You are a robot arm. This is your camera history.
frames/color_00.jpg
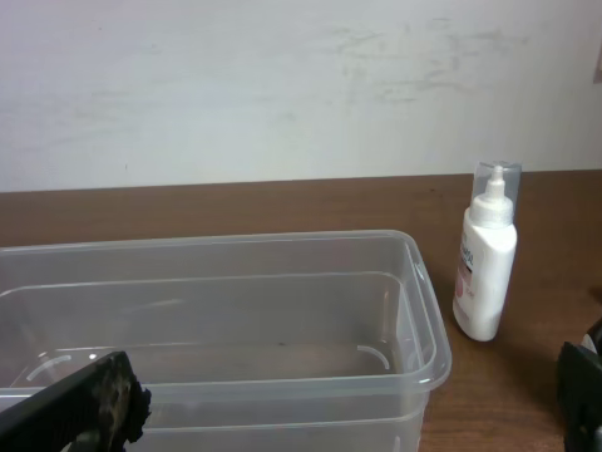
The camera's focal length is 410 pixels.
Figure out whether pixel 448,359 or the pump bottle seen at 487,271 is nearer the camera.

pixel 448,359

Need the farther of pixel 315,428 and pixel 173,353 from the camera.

pixel 173,353

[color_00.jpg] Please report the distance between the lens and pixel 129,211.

roughly 59.3 centimetres

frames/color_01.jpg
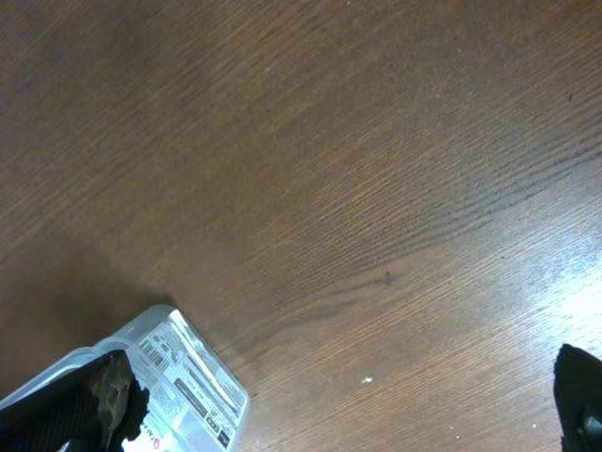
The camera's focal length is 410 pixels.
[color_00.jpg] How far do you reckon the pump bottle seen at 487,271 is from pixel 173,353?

roughly 25.5 centimetres

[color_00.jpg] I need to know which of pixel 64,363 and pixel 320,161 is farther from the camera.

pixel 320,161

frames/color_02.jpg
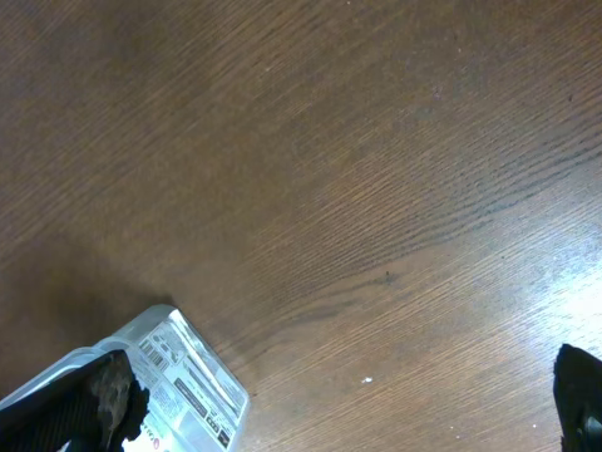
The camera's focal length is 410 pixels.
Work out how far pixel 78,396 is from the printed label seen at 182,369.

roughly 21.7 centimetres

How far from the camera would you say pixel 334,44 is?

roughly 26.3 centimetres

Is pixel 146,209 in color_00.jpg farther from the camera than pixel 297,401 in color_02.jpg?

yes

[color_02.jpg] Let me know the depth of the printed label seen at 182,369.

roughly 27.7 centimetres

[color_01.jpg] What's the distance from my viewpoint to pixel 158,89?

roughly 28.8 centimetres

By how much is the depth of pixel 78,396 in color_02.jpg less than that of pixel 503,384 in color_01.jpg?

22.3 centimetres

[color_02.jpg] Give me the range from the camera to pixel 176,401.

roughly 25.6 centimetres

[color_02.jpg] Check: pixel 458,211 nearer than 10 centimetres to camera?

no

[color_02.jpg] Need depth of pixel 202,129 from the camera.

roughly 28.9 centimetres

